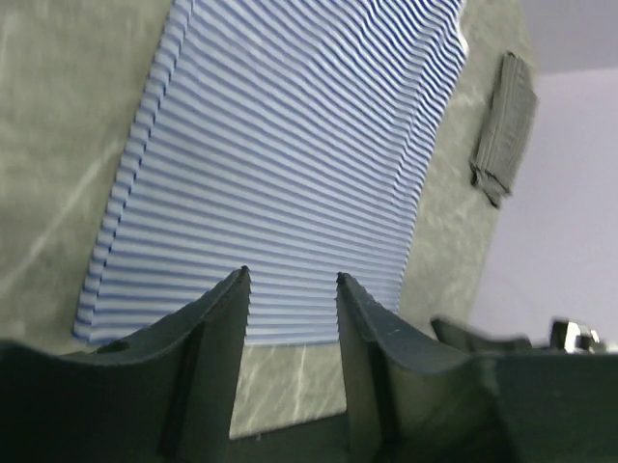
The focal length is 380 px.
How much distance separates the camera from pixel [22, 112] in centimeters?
19.3 centimeters
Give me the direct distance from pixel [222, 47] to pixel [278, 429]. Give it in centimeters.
36.8 centimeters
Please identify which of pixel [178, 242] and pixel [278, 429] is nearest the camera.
pixel [178, 242]
